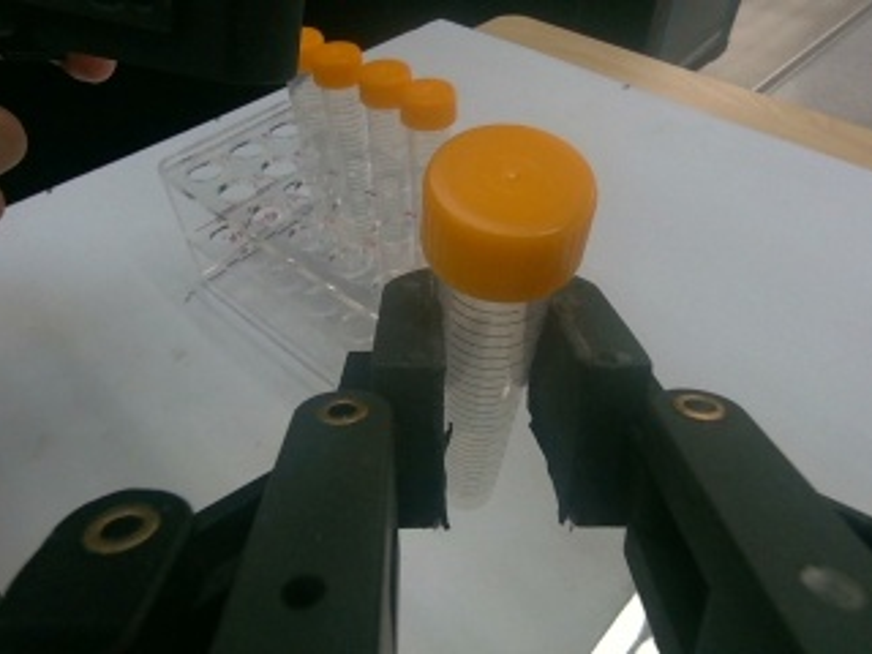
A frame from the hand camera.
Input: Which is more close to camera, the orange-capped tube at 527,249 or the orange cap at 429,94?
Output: orange-capped tube
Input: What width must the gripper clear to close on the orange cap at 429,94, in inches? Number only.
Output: 0.8
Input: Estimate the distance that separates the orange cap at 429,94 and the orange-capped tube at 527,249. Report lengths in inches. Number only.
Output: 6.4
